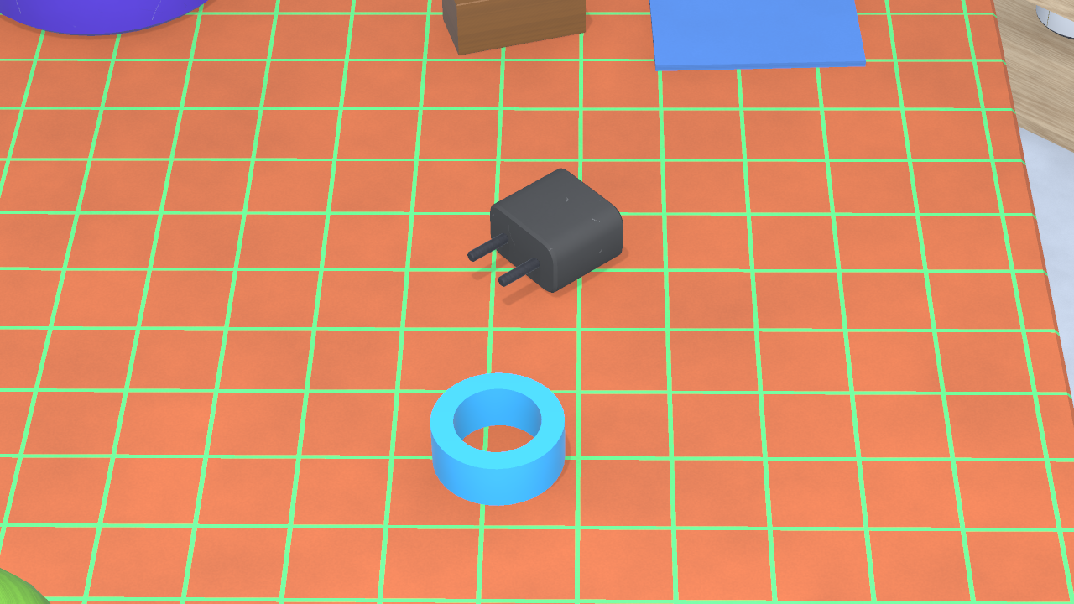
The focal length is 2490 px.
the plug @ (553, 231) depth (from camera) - 96.2 cm
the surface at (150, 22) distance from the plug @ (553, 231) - 24.3 cm
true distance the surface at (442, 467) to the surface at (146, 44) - 29.9 cm
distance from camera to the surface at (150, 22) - 109.9 cm
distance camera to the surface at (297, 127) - 105.2 cm
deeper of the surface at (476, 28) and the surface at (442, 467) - the surface at (476, 28)
